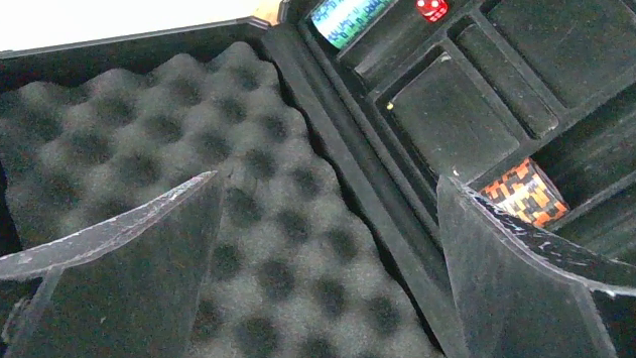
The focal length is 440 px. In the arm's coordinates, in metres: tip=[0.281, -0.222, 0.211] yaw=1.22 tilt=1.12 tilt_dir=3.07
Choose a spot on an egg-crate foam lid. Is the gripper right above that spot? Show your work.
Egg-crate foam lid: at (172, 149)
Where the gripper would land: (470, 193)
Gap right in the picture ≈ -0.168 m
Gap up in the picture ≈ 0.027 m
Picture right, in the arm's axes = (cos(yaw), sin(yaw)) = (cos(1.22), sin(1.22)) = (0.344, 0.939)
Picture up, in the arm's axes = (-sin(yaw), cos(yaw)) = (-0.939, 0.344)
Move = gap right × picture right + gap up × picture up = -0.168 × (0.344, 0.939) + 0.027 × (-0.939, 0.344) = (-0.083, -0.148) m
Target = tip + move = (0.281, -0.222) + (-0.083, -0.148) = (0.198, -0.370) m
Distance to move = √((-0.083)² + (-0.148)²) = 0.170 m
Lined up (within 0.02 m)? 0.170 ≥ 0.02, so no
